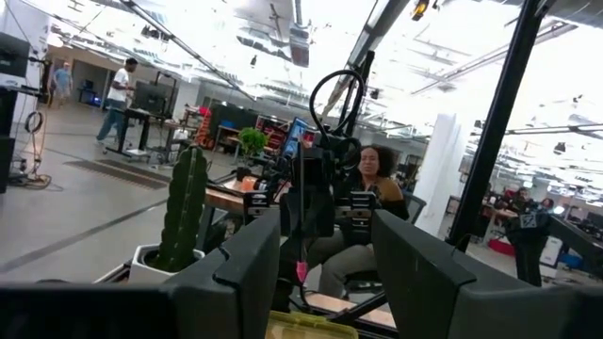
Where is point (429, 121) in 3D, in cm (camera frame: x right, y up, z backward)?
(226.5, 90.2, -548.3)

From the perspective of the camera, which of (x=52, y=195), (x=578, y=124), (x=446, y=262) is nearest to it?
(x=446, y=262)

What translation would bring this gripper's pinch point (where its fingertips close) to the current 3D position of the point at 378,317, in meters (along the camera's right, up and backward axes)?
(0.191, -0.374, -0.708)

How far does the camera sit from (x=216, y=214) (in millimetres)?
1977

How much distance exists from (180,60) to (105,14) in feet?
4.63

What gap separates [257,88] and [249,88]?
0.16 meters

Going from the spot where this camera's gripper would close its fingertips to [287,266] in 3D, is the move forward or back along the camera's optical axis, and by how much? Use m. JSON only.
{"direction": "forward", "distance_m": 0.615}

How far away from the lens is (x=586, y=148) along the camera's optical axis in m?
4.91

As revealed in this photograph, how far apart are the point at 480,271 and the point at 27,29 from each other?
550.7 centimetres

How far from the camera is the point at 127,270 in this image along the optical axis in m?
0.73

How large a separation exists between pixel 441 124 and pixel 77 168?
5.70m

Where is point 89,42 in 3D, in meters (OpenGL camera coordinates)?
(-3.764, 2.278, -5.317)

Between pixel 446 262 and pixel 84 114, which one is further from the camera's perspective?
pixel 84 114

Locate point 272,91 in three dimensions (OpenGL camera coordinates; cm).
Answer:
(-56.3, 146.8, -558.6)

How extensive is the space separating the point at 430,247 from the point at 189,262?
601 mm

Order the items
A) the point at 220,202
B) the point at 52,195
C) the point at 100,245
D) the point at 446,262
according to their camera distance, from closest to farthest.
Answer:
the point at 446,262 → the point at 220,202 → the point at 100,245 → the point at 52,195

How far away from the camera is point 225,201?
1.78 m

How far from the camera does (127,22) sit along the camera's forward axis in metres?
5.37

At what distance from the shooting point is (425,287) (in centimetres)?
6.9

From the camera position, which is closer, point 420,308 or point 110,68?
point 420,308

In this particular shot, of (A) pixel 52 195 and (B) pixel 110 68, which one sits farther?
(B) pixel 110 68

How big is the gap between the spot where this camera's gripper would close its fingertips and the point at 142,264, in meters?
0.56

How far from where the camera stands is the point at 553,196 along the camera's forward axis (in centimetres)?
514.9

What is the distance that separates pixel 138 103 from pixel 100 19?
1570mm

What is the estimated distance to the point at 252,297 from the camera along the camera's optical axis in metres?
0.07

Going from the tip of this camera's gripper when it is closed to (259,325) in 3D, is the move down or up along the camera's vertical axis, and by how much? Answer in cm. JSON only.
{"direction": "down", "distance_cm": 1.9}

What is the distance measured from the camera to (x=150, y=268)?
20.81 inches
